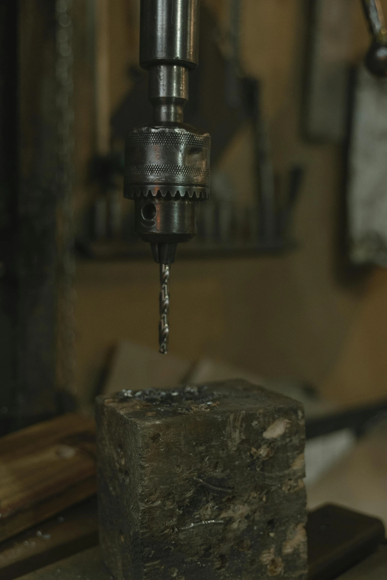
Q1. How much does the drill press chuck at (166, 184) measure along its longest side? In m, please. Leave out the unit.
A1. 0.084

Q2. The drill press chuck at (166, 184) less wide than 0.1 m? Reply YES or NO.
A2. YES

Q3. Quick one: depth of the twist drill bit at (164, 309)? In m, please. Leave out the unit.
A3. 0.590

